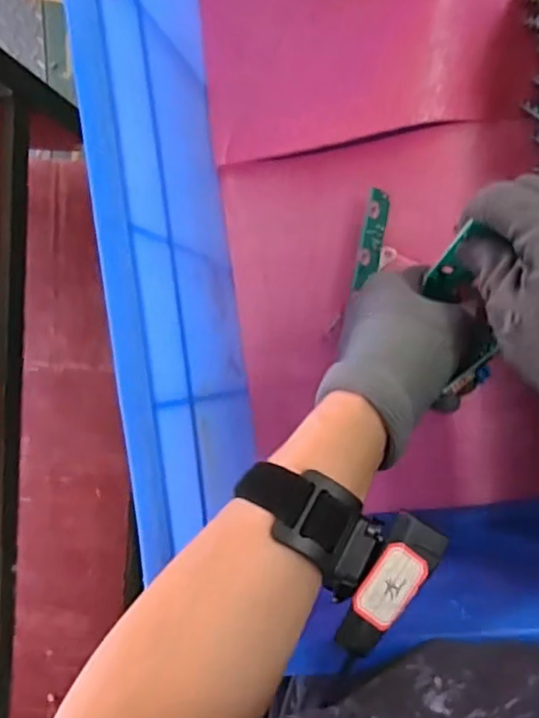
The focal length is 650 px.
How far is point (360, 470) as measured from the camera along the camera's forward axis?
1.001ft

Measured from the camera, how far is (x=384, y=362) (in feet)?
1.01

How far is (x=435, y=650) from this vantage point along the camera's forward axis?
0.27 metres

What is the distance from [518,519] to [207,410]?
0.25 meters

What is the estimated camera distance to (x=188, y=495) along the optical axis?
366mm

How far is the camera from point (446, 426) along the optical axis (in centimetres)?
48.0

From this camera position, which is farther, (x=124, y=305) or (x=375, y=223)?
(x=375, y=223)

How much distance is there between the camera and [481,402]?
47.1 centimetres

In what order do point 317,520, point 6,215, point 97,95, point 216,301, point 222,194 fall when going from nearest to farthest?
point 317,520 < point 97,95 < point 216,301 < point 222,194 < point 6,215

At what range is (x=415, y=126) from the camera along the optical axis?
0.48 metres

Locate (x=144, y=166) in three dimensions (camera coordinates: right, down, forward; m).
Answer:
(-0.067, -0.104, 0.373)

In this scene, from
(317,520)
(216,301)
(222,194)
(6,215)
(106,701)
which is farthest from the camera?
(6,215)

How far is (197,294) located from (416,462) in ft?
0.68

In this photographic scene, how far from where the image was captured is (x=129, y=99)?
1.202 feet

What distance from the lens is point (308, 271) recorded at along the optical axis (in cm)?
51.5

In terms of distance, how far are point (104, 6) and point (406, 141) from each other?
231 mm

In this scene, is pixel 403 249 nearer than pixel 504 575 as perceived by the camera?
No

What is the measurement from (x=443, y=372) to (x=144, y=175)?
0.643ft

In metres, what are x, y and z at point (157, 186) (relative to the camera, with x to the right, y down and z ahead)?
(-0.062, -0.098, 0.388)

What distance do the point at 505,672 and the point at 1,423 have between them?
73.1cm

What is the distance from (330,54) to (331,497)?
0.36 meters

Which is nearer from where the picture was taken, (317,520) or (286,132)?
(317,520)

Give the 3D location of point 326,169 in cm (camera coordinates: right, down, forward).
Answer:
(4.6, -14.4, 50.4)
